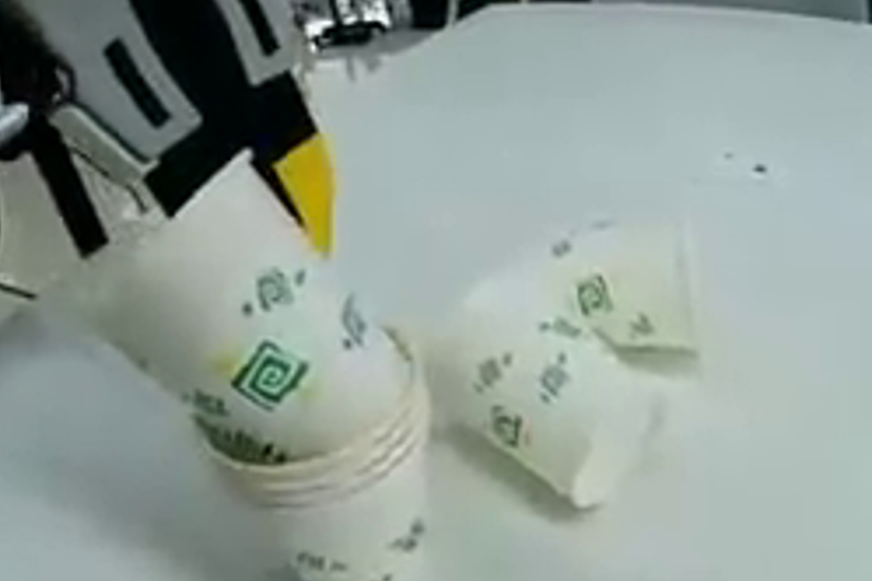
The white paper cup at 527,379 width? 59 millimetres
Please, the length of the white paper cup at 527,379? 94 millimetres
